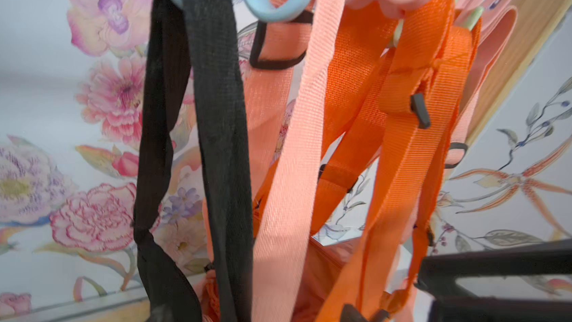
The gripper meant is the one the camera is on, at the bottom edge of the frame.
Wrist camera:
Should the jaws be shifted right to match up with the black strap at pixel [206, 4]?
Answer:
No.
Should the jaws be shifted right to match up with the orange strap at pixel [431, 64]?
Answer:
Yes.
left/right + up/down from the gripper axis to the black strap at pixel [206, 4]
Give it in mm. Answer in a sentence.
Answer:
In the gripper frame, pointing the fingers straight at the black strap at pixel [206, 4] calls for a shift of 18mm to the left and 106mm up.
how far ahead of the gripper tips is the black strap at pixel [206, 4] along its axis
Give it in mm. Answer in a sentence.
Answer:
Along where the gripper points, the separation between its tips and the black strap at pixel [206, 4] is 36mm.
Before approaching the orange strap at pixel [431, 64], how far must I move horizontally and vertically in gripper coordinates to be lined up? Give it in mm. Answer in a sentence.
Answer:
To center the orange strap at pixel [431, 64] on the tool axis, the gripper moves 84mm to the right and 89mm up.
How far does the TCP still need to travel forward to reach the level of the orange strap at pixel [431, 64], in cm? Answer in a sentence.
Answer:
To be level with the orange strap at pixel [431, 64], the gripper must still advance 6.1cm.
